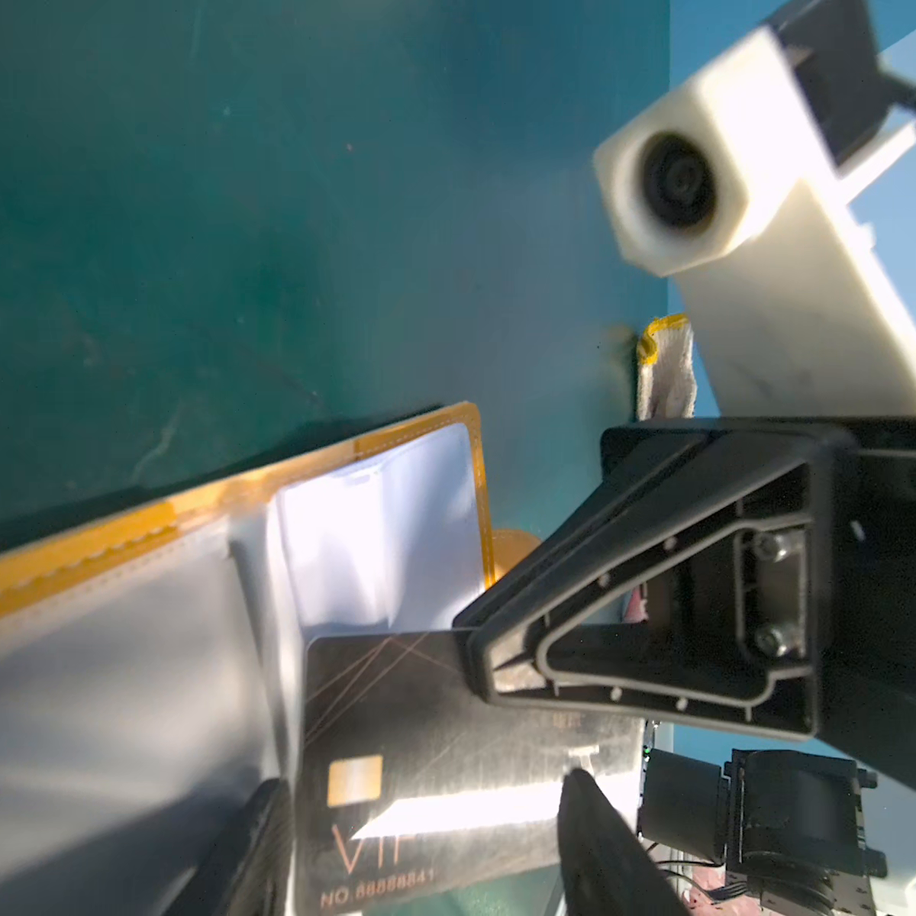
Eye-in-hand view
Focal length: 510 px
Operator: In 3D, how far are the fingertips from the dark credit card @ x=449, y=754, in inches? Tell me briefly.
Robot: The straight-line distance between the gripper tips and the dark credit card @ x=449, y=754 is 0.7 inches.
